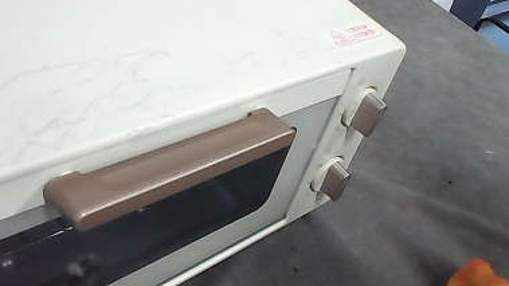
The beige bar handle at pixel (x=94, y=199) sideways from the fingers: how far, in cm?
Compared with the fingertips, the beige bar handle sits off to the side by 10.6 centimeters to the left.
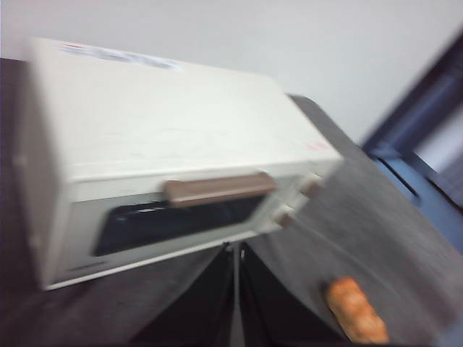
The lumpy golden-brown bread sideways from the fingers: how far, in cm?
Compared with the fingertips, the lumpy golden-brown bread sits off to the side by 18.0 centimeters to the right.
